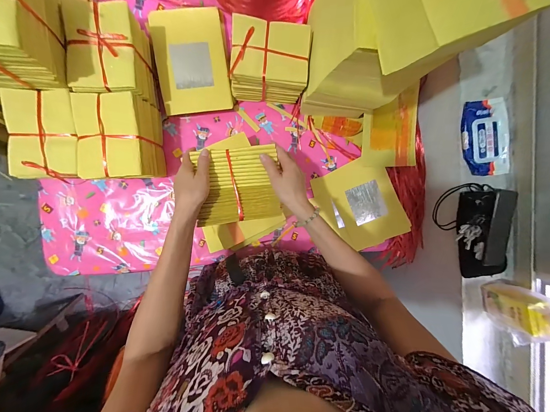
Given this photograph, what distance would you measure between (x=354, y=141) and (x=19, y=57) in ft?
2.166

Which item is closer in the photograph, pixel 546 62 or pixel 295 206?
pixel 295 206

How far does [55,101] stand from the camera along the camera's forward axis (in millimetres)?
462

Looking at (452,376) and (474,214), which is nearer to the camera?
(452,376)

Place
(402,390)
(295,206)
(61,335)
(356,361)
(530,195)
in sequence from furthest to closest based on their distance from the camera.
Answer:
(61,335)
(530,195)
(295,206)
(356,361)
(402,390)

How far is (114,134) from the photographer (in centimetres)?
47.2

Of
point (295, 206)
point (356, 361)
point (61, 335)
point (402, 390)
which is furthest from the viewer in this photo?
point (61, 335)

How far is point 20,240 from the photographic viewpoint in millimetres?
1264

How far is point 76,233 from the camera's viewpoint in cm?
58.3

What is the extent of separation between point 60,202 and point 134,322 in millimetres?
429

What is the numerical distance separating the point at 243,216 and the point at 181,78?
38.0 centimetres

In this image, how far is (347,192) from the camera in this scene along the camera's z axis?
0.667 m

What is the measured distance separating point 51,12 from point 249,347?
0.631 metres

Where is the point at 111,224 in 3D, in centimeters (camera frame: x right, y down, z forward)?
(-41.1, 4.6, 59.6)

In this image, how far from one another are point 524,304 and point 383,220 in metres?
0.309

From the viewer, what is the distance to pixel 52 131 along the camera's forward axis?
0.465m

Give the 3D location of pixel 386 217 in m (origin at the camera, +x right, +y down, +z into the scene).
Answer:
(0.308, 0.033, 0.654)

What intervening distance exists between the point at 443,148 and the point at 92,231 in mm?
904

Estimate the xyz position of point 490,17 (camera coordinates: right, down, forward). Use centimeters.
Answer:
(26.1, -22.8, 28.6)

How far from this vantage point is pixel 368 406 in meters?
0.188

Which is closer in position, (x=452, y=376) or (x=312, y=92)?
(x=452, y=376)

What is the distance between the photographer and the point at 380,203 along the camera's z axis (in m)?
0.650

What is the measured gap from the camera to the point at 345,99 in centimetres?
51.6
